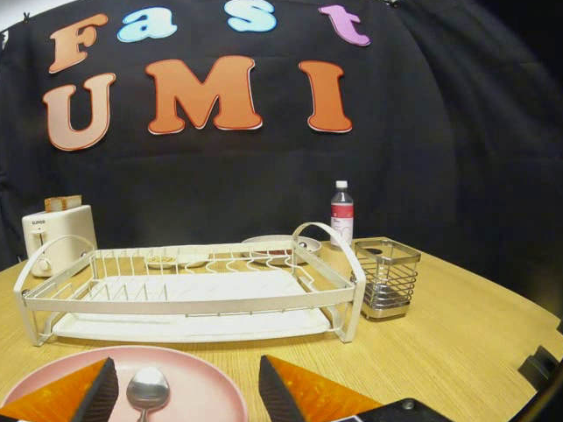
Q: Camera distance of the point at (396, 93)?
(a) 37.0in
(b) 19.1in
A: (a) 37.0in
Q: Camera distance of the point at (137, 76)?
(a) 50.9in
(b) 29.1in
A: (b) 29.1in
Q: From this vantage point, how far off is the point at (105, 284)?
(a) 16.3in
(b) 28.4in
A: (a) 16.3in
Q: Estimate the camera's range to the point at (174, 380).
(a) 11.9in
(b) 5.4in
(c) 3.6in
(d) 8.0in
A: (d) 8.0in
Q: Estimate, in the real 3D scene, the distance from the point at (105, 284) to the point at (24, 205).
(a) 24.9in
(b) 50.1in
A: (a) 24.9in
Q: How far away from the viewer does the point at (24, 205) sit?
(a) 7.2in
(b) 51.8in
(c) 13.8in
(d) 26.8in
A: (d) 26.8in
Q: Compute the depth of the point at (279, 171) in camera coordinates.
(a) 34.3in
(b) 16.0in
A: (a) 34.3in
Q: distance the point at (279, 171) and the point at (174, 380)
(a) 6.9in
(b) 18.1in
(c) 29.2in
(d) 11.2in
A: (c) 29.2in
